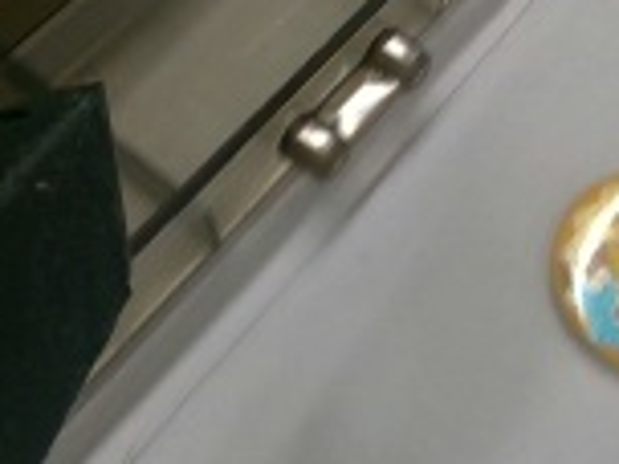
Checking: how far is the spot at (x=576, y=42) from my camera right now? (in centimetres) 18.8cm.
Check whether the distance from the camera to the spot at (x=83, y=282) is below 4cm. Nope.
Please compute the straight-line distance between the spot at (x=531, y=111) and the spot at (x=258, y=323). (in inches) 2.8in.
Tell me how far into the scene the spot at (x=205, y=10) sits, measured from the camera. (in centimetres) 19.7cm.
